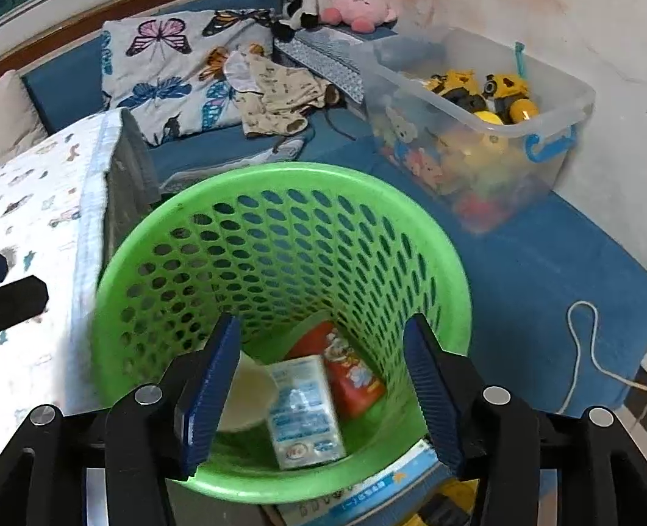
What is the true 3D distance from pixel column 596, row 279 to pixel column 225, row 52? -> about 119 cm
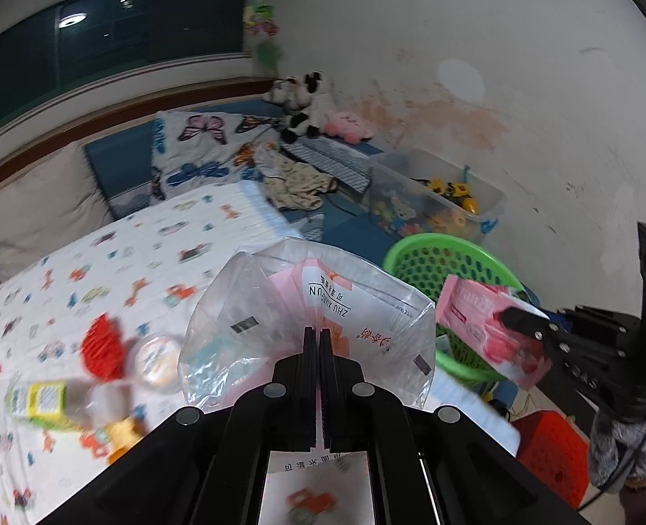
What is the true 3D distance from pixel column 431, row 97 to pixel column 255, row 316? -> about 109 cm
